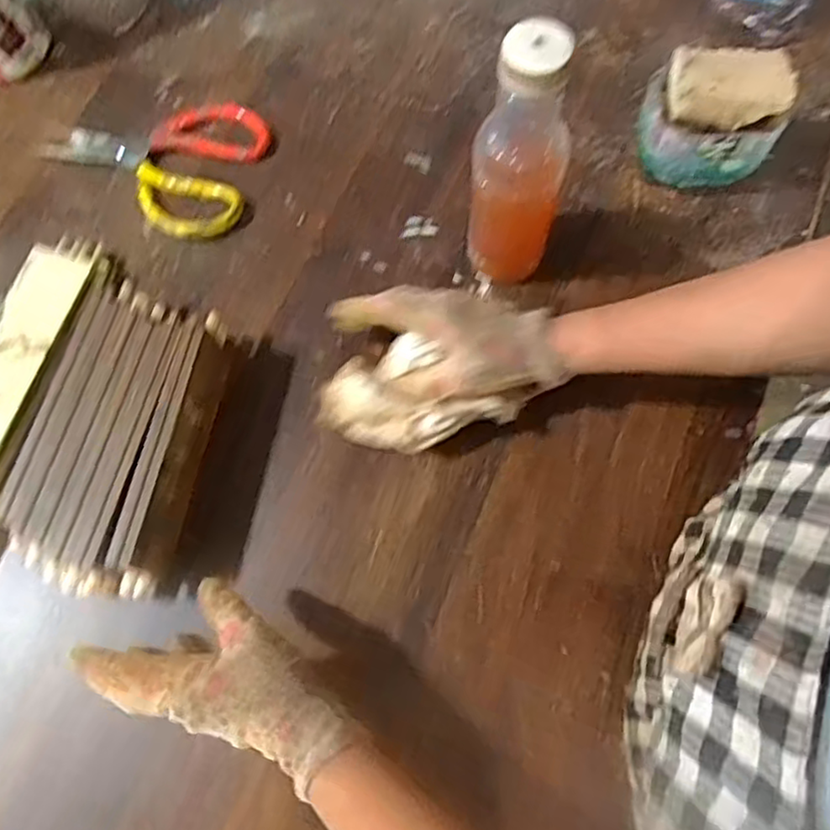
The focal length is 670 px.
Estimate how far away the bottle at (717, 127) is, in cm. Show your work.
Opposite edges: (637, 115), (791, 115)
Physical size ≈ 12.7 cm
Apparent size = 791 − 637 = 154 px
Depth = focal length × physical size ÷ apparent size = 670 × 12.7 ÷ 154 = 55.3 cm
